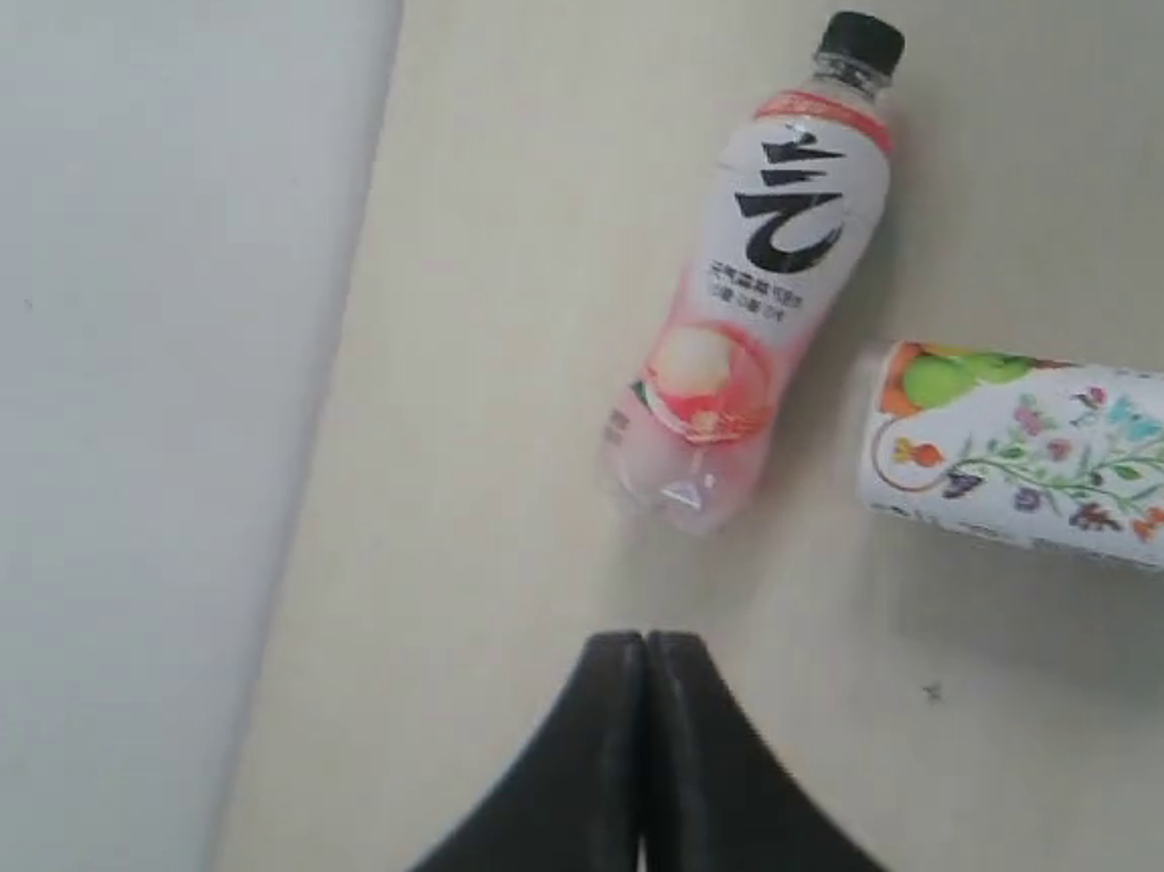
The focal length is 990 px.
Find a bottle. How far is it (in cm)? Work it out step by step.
Position in the image: (798, 197)
Endpoints: (702, 237), (834, 299)
Apparent span = √((834 - 702)² + (299 - 237)²) = 146 px
Physical span ≈ 5.5 cm
Depth = focal length × physical span / apparent span = 990 × 5.5 / 146 = 37.3 cm
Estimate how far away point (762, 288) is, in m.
0.37
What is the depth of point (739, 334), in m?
0.37
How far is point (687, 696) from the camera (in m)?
0.10
